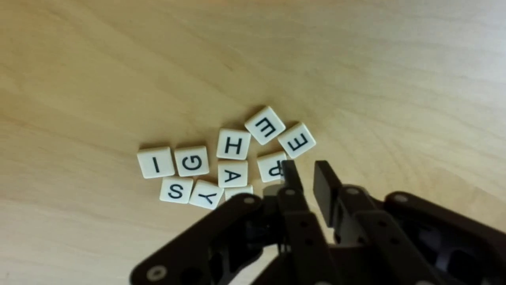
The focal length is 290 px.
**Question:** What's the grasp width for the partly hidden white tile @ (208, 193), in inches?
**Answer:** 0.7

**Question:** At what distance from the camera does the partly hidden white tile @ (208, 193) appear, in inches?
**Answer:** 7.5

